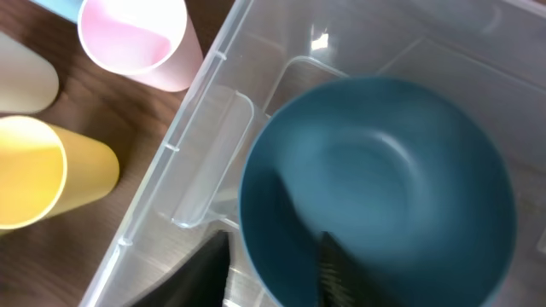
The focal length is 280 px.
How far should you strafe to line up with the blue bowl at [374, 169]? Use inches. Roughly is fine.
3 in to the right.
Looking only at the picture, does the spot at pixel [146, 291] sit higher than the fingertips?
No.
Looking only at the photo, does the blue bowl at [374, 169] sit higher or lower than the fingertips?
Higher.
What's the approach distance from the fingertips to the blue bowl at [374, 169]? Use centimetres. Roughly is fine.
Roughly 12 cm.
